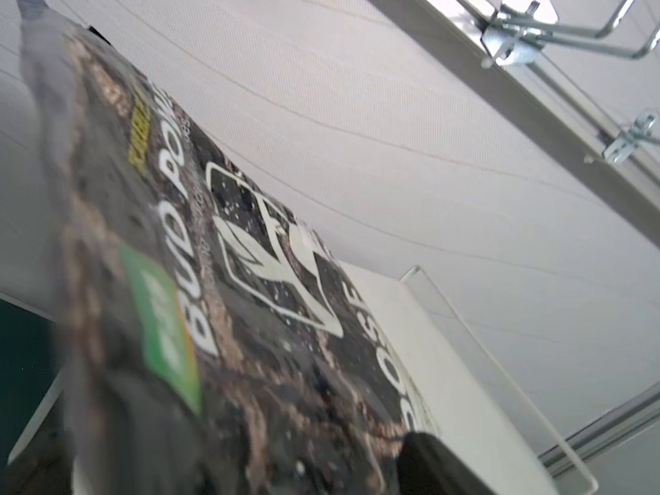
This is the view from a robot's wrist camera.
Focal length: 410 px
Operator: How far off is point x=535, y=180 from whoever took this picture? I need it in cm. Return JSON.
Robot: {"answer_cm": 58}
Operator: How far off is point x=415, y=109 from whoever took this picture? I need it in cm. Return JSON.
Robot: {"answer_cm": 49}
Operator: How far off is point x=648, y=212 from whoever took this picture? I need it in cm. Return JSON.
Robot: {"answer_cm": 64}
